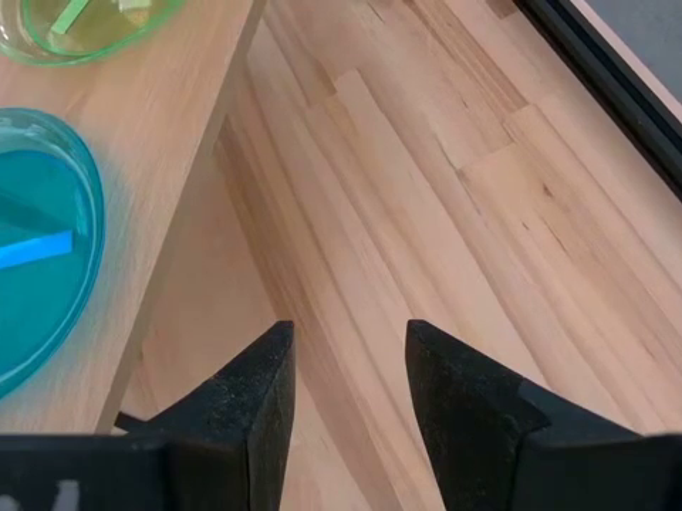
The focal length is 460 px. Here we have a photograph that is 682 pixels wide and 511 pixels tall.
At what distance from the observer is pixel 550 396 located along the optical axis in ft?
0.233

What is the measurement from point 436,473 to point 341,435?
234mm

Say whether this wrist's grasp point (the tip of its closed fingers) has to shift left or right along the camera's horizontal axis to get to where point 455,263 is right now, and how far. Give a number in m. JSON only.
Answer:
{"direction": "right", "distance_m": 0.076}

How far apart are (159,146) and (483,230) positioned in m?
0.221

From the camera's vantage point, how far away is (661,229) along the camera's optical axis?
31.2 centimetres

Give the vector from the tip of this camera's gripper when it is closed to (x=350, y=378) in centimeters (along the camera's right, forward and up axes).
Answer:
(0.2, 20.9, -6.5)

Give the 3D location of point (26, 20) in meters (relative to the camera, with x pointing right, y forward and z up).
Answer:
(-0.191, 0.267, 0.143)

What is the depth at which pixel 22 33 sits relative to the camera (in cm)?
26.6

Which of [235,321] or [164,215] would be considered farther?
[235,321]

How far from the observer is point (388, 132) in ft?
1.201

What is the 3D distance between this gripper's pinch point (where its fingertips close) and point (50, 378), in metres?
0.165

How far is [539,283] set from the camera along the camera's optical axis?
1.033 ft

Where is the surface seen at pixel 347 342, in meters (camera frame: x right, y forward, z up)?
(0.004, 0.326, -0.061)

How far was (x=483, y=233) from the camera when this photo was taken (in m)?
0.331

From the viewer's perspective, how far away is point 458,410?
7.9cm

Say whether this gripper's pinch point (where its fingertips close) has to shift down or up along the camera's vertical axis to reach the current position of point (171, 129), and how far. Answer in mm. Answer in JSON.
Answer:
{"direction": "up", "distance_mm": 82}

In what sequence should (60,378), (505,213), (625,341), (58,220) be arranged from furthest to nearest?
(505,213), (625,341), (58,220), (60,378)

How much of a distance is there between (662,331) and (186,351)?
0.321m

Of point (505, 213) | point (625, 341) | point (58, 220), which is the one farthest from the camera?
point (505, 213)

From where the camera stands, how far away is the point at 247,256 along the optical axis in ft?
1.176

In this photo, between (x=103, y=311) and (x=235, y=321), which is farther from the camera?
(x=235, y=321)

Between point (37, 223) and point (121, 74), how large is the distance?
0.091 meters

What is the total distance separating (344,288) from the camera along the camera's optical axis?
33.7 cm

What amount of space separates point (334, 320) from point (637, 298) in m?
0.195

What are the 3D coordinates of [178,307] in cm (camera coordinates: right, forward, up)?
(-12.9, 35.8, -4.1)

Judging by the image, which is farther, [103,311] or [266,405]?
[103,311]

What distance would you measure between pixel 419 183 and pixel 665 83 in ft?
0.600
